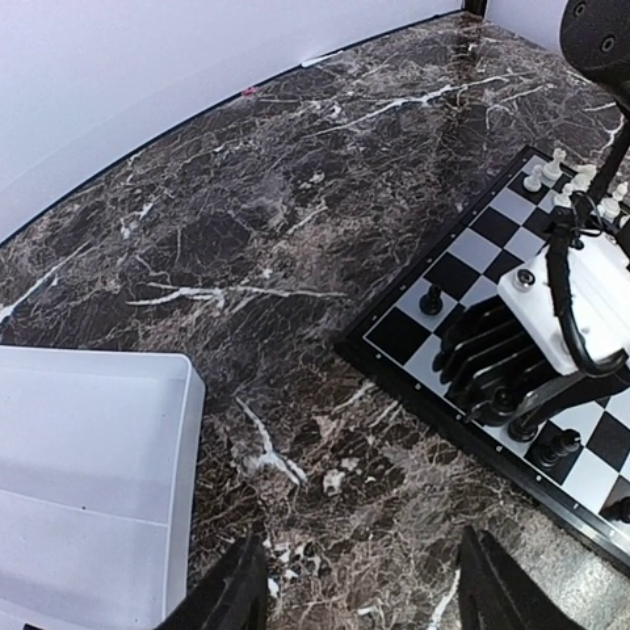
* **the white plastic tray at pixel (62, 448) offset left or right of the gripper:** 20.7cm to the left.
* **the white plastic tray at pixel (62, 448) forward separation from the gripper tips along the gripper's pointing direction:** 13.8cm.
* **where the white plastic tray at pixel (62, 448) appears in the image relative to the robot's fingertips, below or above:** Above.
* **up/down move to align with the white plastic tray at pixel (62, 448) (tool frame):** 10.3cm down.
